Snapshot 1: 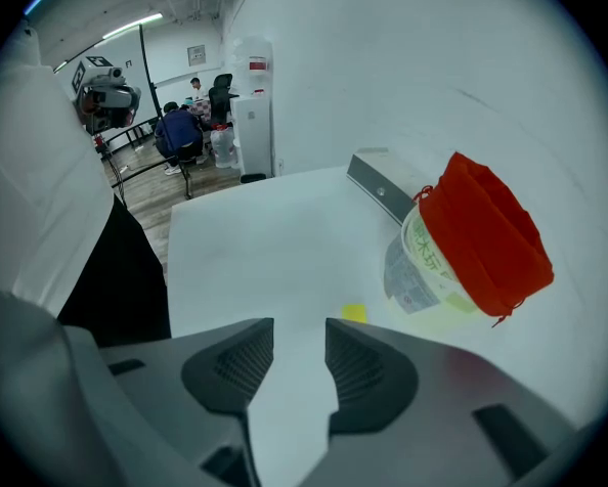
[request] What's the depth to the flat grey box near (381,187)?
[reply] 0.314 m
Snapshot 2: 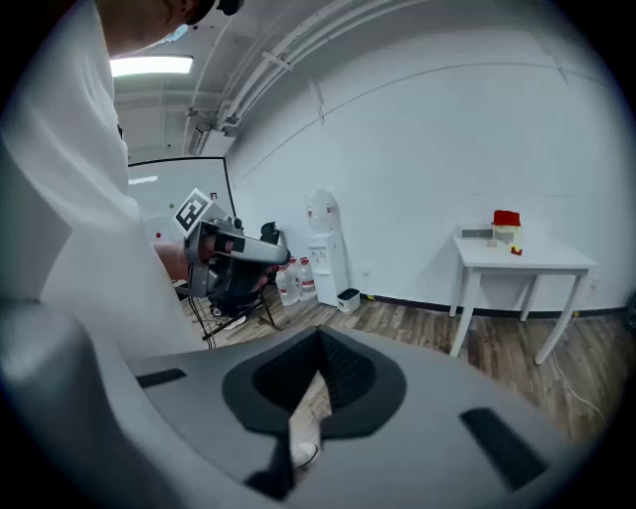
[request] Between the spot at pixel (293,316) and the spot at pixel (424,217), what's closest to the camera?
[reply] The spot at pixel (424,217)
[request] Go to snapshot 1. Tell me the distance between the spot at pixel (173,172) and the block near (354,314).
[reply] 2.394 m
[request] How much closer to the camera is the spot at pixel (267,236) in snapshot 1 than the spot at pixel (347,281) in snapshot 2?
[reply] 1.435 m
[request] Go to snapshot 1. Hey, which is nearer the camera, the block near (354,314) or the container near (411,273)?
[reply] The container
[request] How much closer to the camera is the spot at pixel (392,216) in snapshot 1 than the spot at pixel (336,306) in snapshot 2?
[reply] 1.262 m
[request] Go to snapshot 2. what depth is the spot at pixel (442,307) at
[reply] 1.102 m
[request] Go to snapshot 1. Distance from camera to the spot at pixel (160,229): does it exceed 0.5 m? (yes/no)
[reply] Yes
